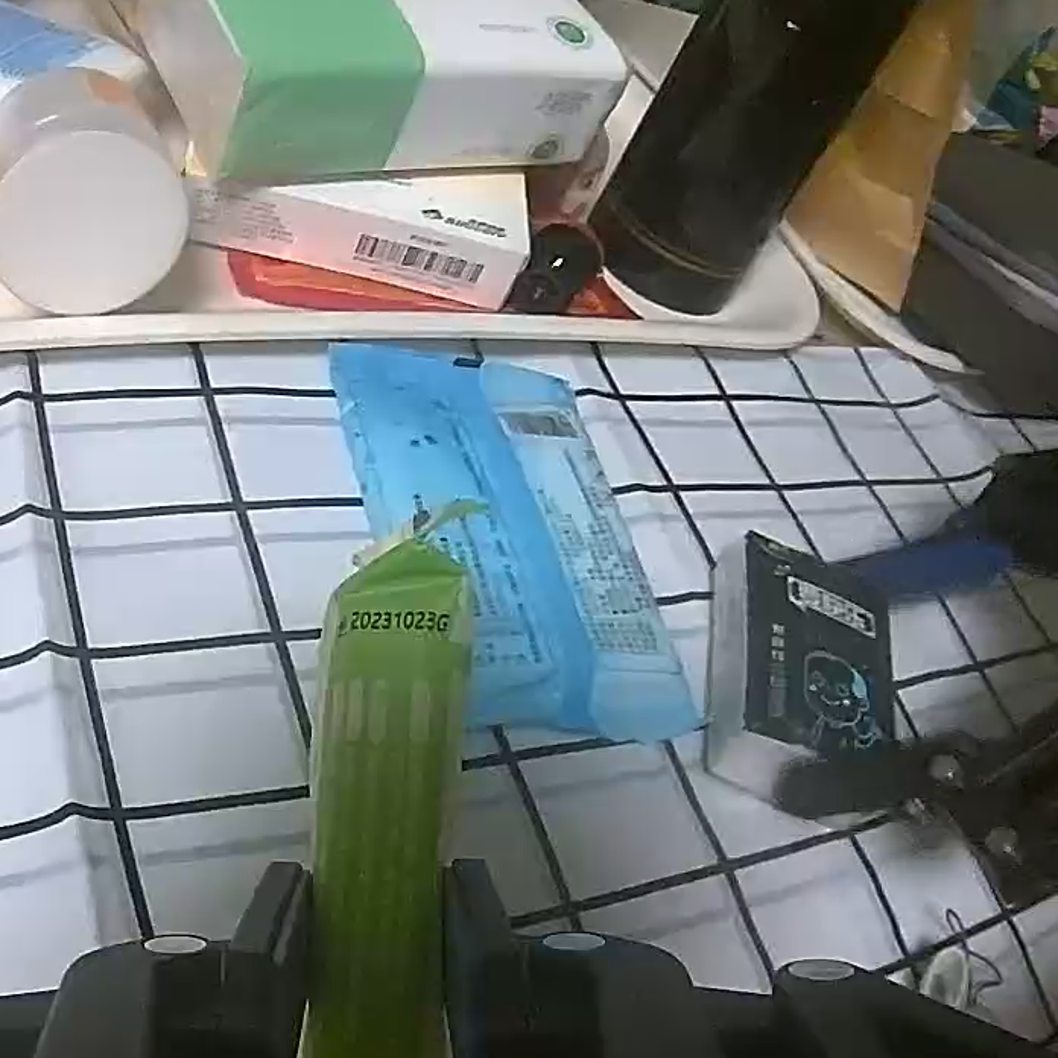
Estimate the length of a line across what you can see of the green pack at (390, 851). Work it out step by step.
Actual size ≈ 1.6 cm
Edges: (310, 848), (441, 853)
Size in the image = √((441 − 310)² + (853 − 848)²) = 131 px
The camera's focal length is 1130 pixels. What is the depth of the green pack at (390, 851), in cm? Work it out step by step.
Depth = focal length × actual size / size in the image = 1130 × 1.6 / 131 = 13.8 cm
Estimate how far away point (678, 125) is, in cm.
35.8
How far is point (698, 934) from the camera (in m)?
0.254
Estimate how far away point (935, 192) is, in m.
0.410
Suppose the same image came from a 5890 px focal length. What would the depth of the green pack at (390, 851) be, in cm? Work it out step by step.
Depth = focal length × actual size / size in the image = 5890 × 1.6 / 131 = 71.9 cm
